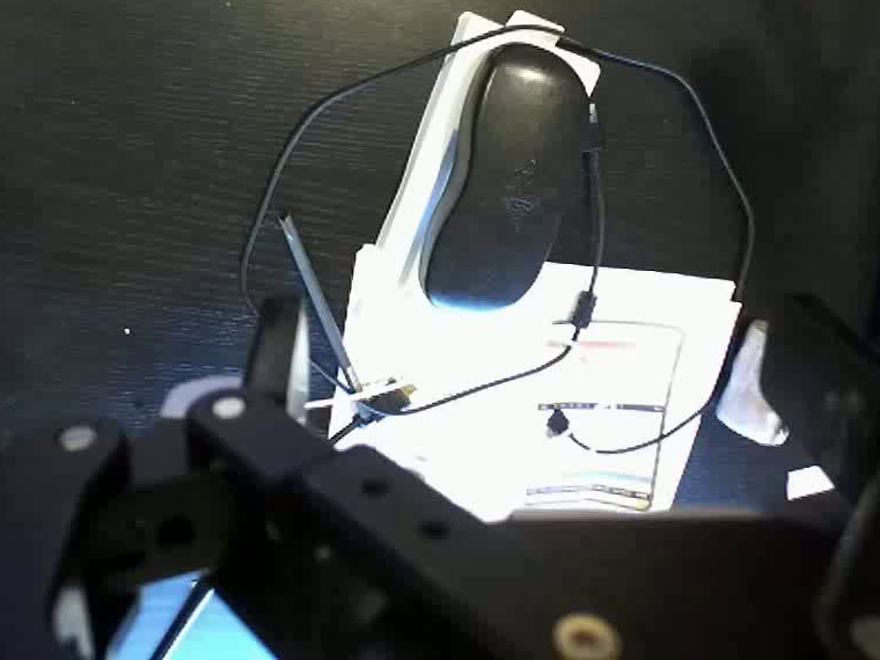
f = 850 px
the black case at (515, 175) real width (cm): 7.3
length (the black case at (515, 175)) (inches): 6.2
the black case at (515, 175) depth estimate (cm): 49.6
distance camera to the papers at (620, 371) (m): 0.619
